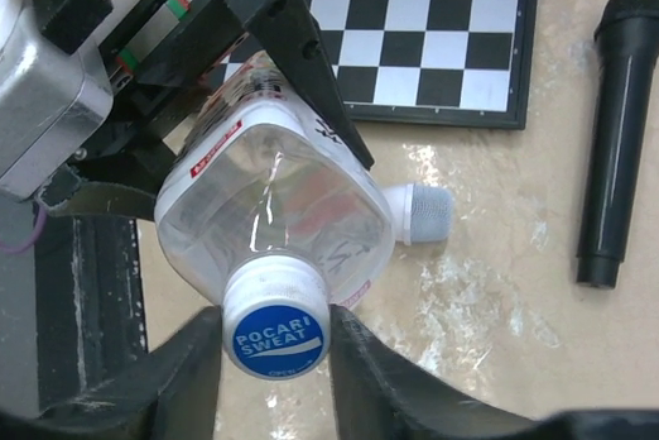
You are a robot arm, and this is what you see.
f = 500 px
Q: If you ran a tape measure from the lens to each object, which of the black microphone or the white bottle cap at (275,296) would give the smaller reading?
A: the white bottle cap
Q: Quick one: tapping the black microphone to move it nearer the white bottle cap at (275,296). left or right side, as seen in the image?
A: right
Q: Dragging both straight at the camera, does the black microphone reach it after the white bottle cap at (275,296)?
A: yes
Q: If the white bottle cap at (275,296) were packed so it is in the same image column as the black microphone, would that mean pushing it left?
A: no
